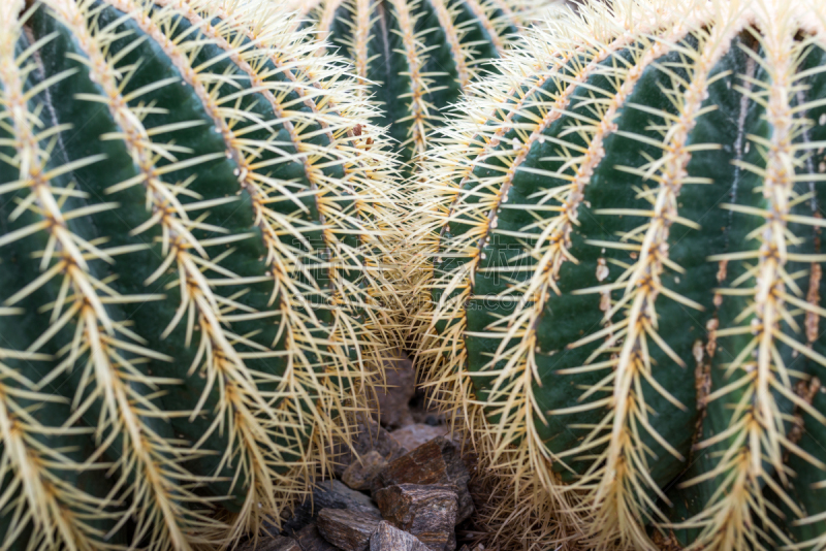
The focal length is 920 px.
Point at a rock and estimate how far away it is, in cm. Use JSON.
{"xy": [328, 501], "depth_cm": 58.4}
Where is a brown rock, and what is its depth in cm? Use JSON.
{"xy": [431, 472], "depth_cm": 60.0}
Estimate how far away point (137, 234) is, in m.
0.462
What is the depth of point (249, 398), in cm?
48.3
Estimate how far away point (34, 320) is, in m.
0.450
